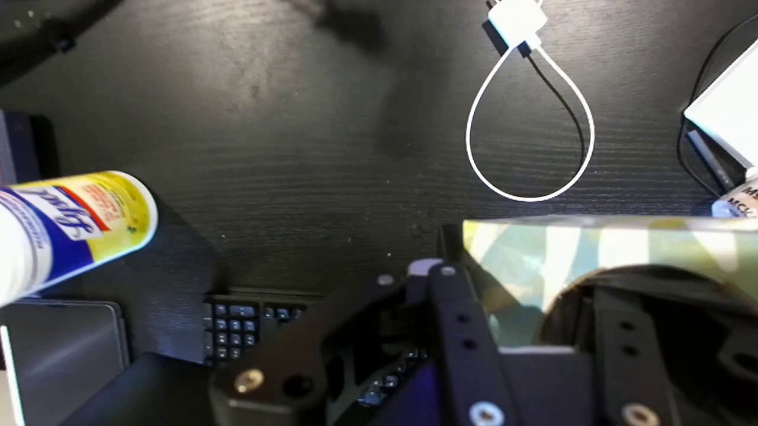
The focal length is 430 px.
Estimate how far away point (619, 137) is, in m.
0.482
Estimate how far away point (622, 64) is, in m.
0.466
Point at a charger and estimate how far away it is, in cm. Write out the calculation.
Position in the image: (519, 22)
Opposite edges: (474, 101), (585, 101)
Size in the image = 585 - 474 = 111 px
Real size: about 12.1 cm
Depth = focal length * real size / size in the image = 430 * 12.1 / 111 = 46.9 cm
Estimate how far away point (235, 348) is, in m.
0.574
